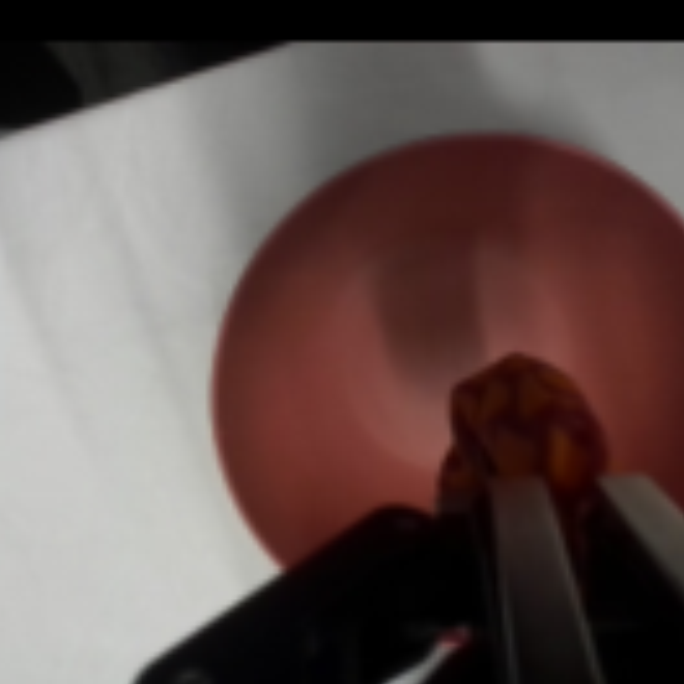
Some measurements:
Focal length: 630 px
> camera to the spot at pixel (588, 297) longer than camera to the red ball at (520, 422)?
yes
